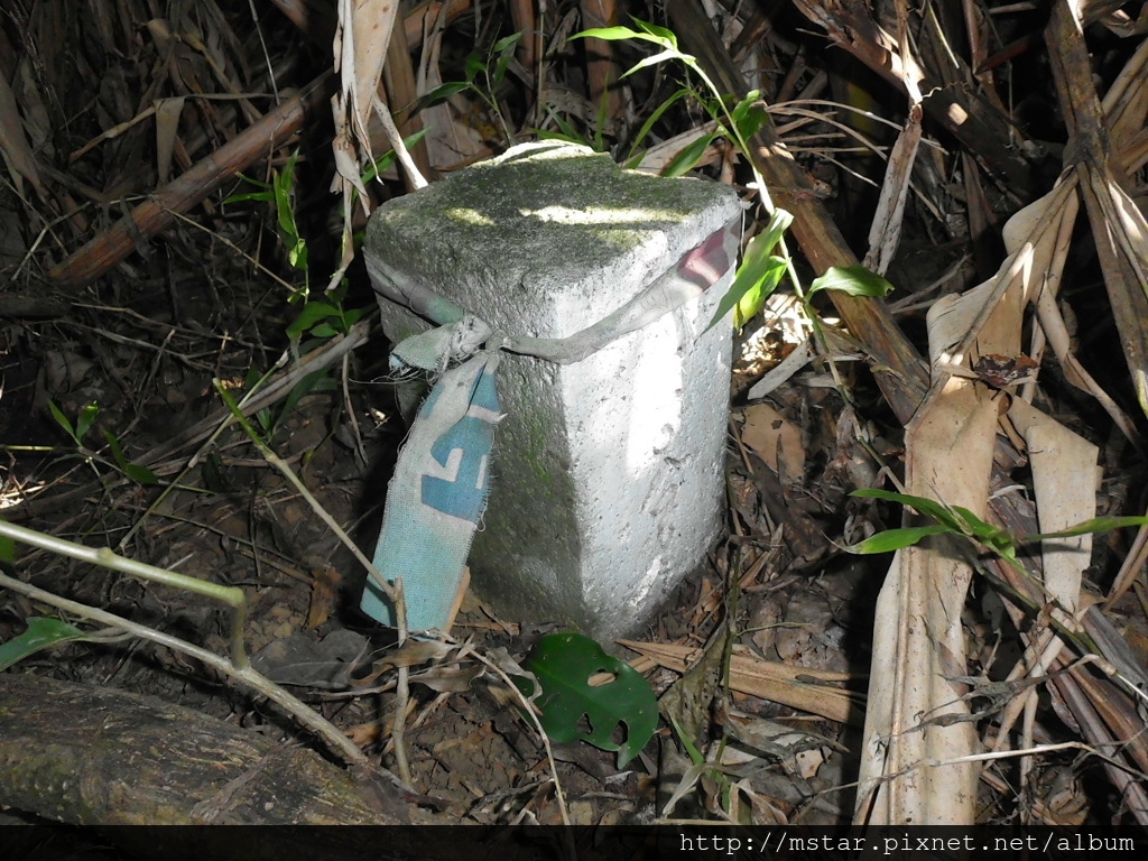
Question: will need to grip the concrete survey marker, how wide is it
A rough figure will do. Write numbers in words.
Answer: one hundred sixty-five millimetres

Question: Quick check: width of the leaf with hole near x=591, y=696? A rough figure will do. Write numbers in words.
Answer: fifty-two millimetres

Question: Work out how long the leaf with hole near x=591, y=696 is. A rough figure will do. Write numbers in words.
Answer: seventy-four millimetres

Question: Would the green bamboo leaf near x=756, y=271 go between two walls 10 millimetres apart?
Answer: no

Question: Depth reading at the green bamboo leaf near x=756, y=271? A rough figure will do. Write numbers in words.
Answer: six hundred thirty-three millimetres

